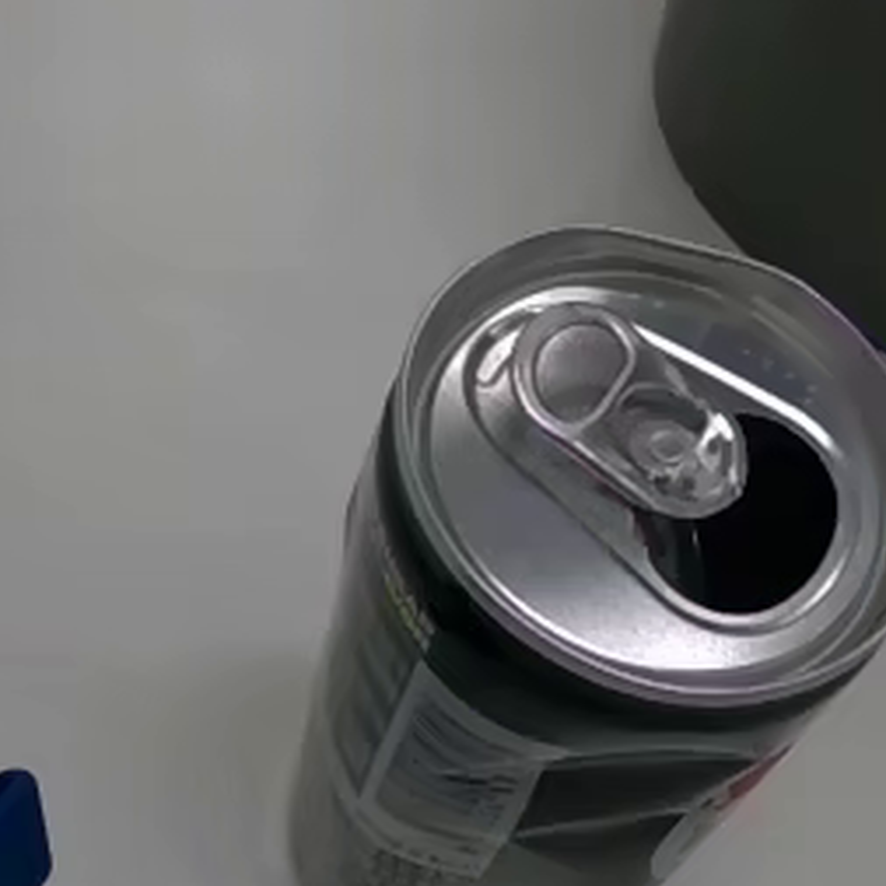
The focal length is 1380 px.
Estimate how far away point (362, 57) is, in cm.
30.4
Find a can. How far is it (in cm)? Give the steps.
Location: (590, 551)
Endpoints: (348, 541), (816, 709)
Size in the image = sqrt((816 - 348)^2 + (709 - 541)^2) = 497 px
Physical size ≈ 4.8 cm
Distance = focal length * physical size / size in the image = 1380 * 4.8 / 497 = 13.3 cm
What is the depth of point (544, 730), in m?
0.124
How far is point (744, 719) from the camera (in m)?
0.121
